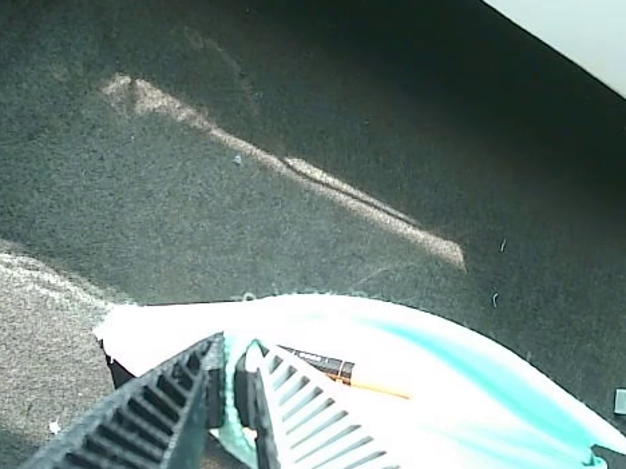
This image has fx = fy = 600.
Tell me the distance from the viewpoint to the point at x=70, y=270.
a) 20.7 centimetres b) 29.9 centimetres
b)

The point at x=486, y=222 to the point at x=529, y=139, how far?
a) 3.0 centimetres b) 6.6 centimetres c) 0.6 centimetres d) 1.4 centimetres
b)

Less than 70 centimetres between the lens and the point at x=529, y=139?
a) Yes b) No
a)

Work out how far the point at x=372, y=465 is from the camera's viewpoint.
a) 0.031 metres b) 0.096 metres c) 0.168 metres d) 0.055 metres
b)

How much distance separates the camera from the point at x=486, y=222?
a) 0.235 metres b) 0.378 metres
b)

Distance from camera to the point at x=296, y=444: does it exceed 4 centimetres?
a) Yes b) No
a)

